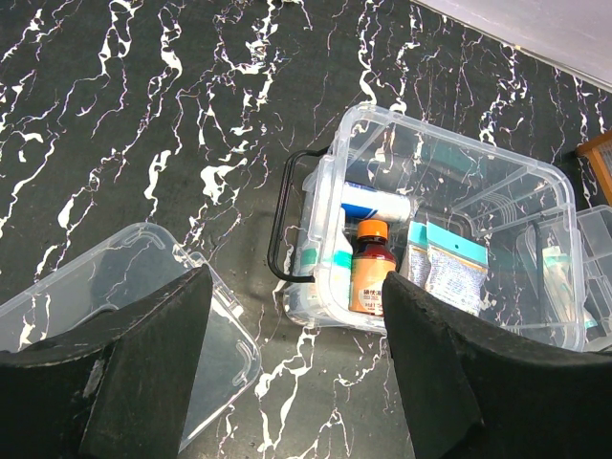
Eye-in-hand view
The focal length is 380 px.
**If you widened the canvas to add room next to the orange cap at (368, 227) on the side away from the lid at (141, 258), which edge would you extend, right or left?**
right

**If the lid at (141, 258) were nudged slightly to the left from the camera's view, would the lid at (141, 258) and the orange cap at (368, 227) end up further apart or closer together?**
further apart

